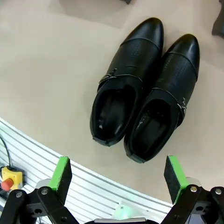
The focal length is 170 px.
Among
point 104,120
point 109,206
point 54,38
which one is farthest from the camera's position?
point 109,206

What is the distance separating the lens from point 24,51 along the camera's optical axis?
1.275ft

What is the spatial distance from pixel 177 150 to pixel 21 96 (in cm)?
39.9

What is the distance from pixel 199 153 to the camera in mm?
332

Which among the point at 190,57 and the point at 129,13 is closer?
the point at 190,57

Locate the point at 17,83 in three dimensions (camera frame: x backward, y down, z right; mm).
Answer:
(-395, -77, -250)

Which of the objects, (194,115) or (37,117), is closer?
(194,115)

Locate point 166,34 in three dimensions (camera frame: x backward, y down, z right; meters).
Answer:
(-0.332, -0.170, 0.120)

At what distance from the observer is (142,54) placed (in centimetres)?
28.8

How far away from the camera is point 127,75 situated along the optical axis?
0.857 ft

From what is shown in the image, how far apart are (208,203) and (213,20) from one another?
402 millimetres

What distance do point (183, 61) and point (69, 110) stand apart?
262 millimetres

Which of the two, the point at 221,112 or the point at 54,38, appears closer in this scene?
the point at 221,112

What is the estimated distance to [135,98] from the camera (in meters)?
0.256

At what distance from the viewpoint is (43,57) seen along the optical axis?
0.380 m

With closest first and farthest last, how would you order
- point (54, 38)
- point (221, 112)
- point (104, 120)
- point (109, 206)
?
point (104, 120) → point (221, 112) → point (54, 38) → point (109, 206)

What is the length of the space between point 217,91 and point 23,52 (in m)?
0.487

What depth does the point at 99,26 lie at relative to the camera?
355mm

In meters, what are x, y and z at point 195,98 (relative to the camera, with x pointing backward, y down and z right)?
(-0.329, -0.030, 0.178)

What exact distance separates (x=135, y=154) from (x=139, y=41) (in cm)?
20.3

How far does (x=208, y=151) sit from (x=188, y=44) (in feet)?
0.762

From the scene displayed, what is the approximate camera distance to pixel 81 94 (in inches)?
14.49

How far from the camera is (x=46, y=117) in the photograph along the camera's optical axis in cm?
38.4
